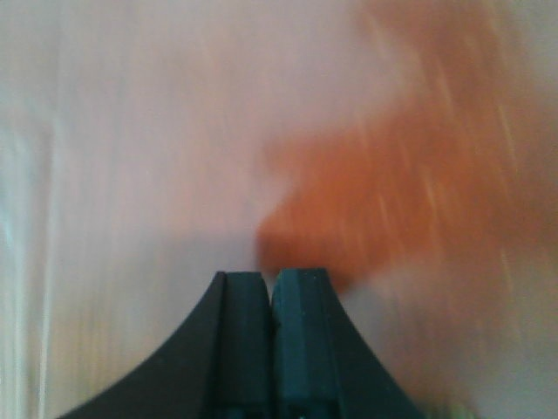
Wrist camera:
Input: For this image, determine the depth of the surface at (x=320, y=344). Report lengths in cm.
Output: About 7.9 cm
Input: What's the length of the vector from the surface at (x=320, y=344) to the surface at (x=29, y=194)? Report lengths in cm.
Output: About 9.5 cm
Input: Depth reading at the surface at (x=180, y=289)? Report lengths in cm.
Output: About 12.6 cm
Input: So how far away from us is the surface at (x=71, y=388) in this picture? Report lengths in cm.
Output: About 13.0 cm
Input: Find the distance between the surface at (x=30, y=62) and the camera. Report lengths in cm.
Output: About 12.2 cm
